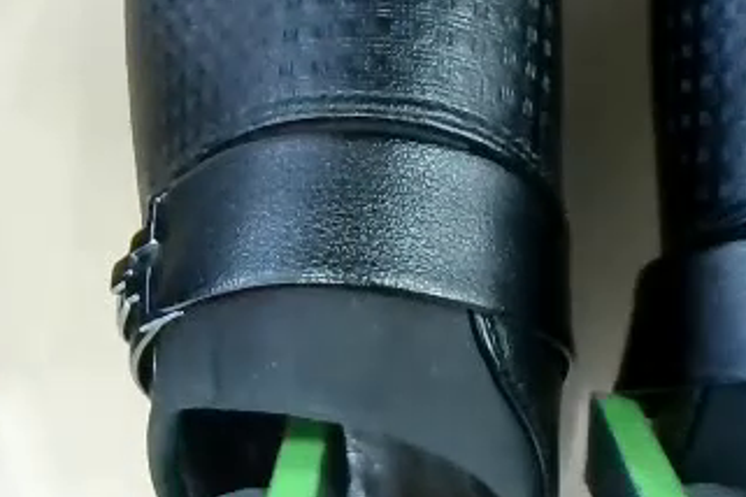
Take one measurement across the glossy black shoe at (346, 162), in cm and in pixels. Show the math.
Real size ≈ 6.7 cm
Edges: (140, 162), (556, 162)
Size in pixels = 556 − 140 = 416 px
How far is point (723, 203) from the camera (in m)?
0.13
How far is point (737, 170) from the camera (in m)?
0.13
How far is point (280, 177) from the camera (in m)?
0.12
